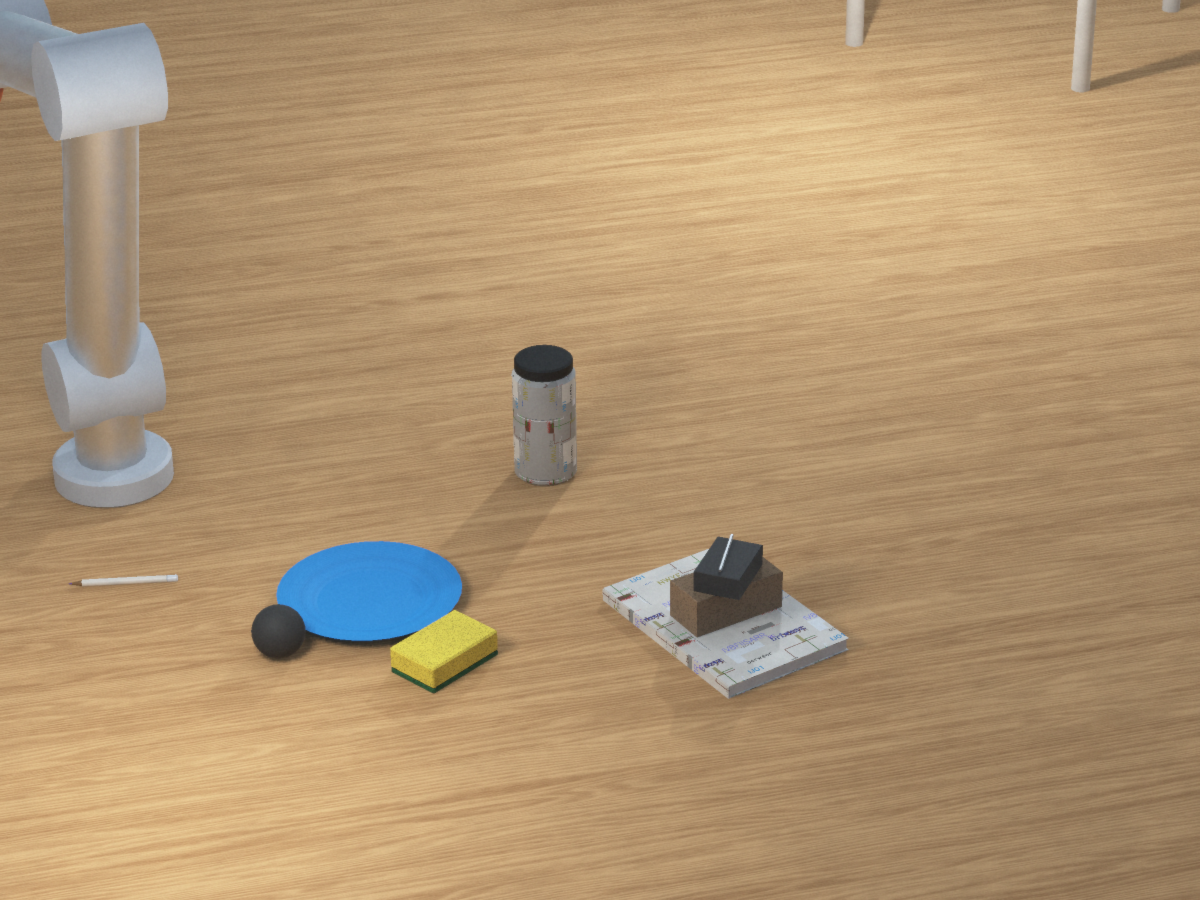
| the book at (x=732, y=646) range from camera (m) | 3.00 |
| depth of the jar at (x=544, y=415) (m) | 3.27 |
| distance from camera to the spot at (x=394, y=454) (m) | 3.39 |
| straight-line distance the book at (x=732, y=646) to the spot at (x=76, y=478) (m) | 0.81 |
